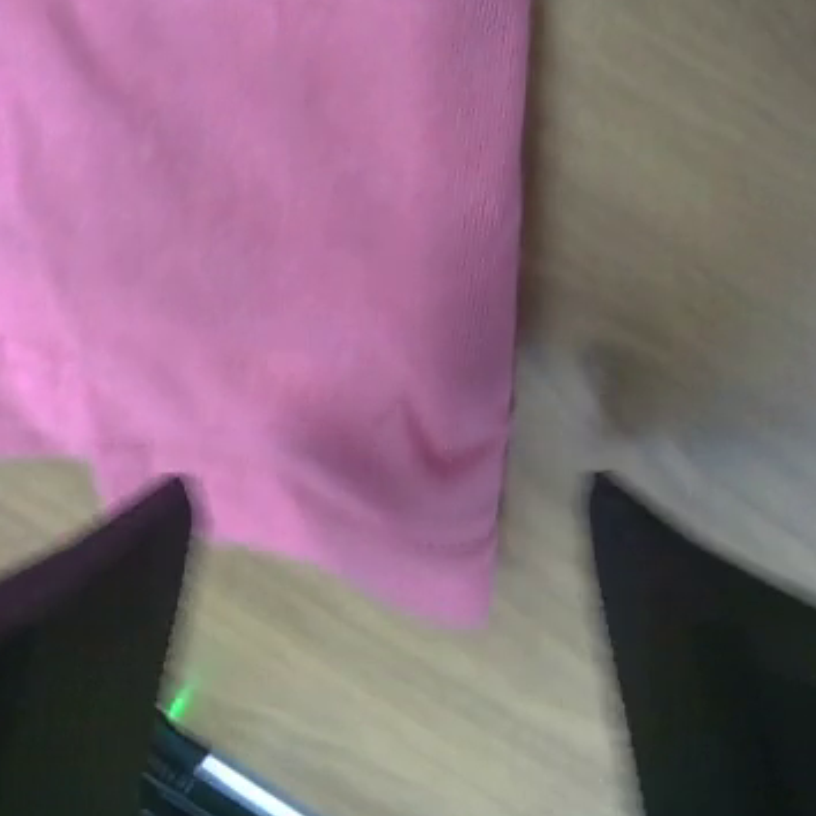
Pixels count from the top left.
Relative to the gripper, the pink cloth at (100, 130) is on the left.
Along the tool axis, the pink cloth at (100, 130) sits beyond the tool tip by 4.9 centimetres.
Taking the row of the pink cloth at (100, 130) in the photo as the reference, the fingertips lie below it.
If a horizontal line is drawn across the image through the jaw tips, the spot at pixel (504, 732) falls below it.
